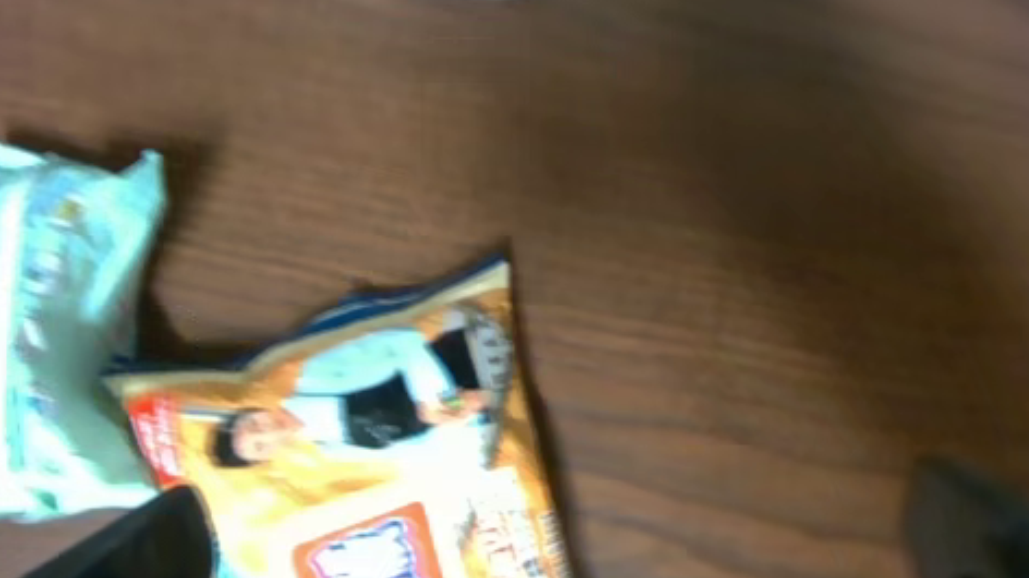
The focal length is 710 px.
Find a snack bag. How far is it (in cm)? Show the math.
Location: (35, 456)
Edges: (40, 519), (51, 157)
Apparent size = √((51 − 40)² + (519 − 157)²) = 362 px
True size ≈ 10.9 cm
Depth = focal length × true size ÷ apparent size = 710 × 10.9 ÷ 362 = 21.4 cm
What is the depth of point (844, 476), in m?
0.264
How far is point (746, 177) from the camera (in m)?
0.274
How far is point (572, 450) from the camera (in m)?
0.256
